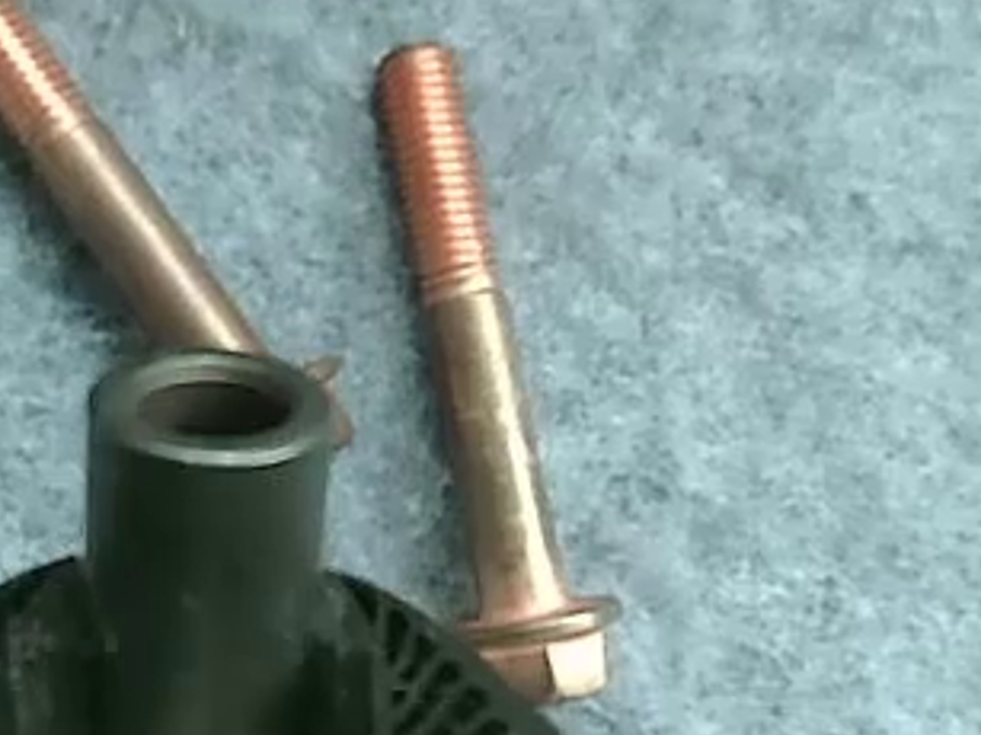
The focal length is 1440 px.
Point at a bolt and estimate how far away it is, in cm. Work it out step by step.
Pixel: (541, 634)
Edge pixels: (380, 74), (564, 699)
Span in the image = √((564 − 380)² + (699 − 74)²) = 652 px
Physical span ≈ 7.2 cm
Distance from the camera = focal length × physical span / span in the image = 1440 × 7.2 / 652 = 15.9 cm
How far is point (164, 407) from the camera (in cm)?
10.9
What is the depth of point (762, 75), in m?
0.174
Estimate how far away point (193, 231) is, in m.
0.166
